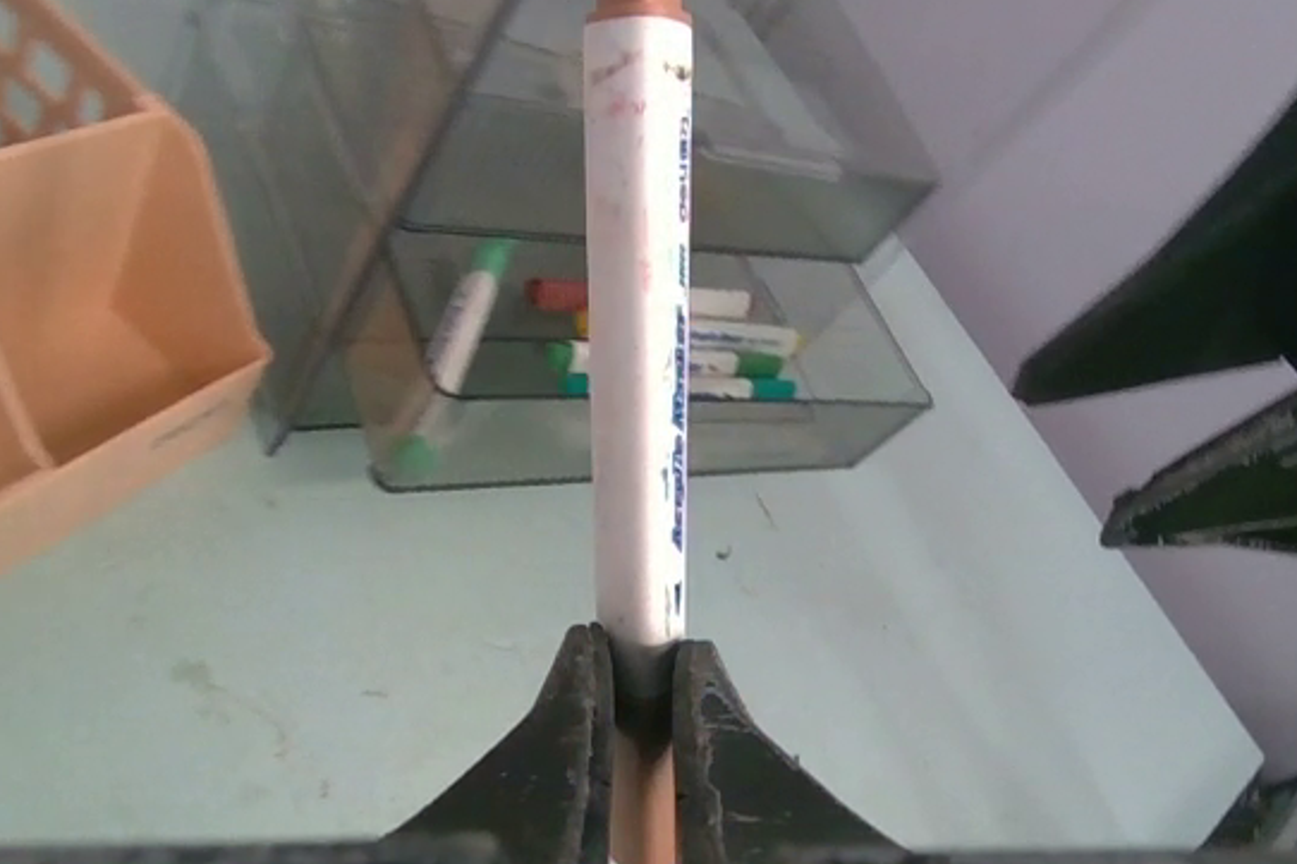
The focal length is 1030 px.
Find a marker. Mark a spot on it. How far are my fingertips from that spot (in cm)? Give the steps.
Where the fingertips would meet: pixel (657, 662), depth: about 14.9 cm
Marker: pixel (637, 32), depth: about 11.6 cm
Forward = object depth - fingertip depth = 11.6 - 14.9 = -3.3 cm
Right of the fingertips: about -0.2 cm
Down from the fingertips: about -7.5 cm
Distance = sqrt(forward^2 + right^2 + down^2) = sqrt((-3.3)^2 + (-0.2)^2 + (-7.5)^2) = 8.2 cm
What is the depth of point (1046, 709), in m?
0.558
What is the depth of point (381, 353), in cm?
30.2
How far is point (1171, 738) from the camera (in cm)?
61.9
